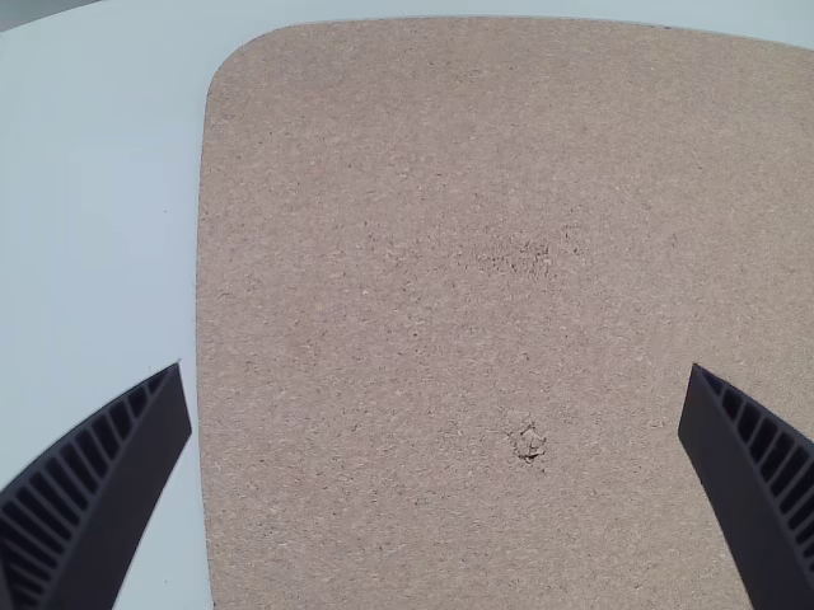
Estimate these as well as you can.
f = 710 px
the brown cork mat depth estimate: 26.4 cm.
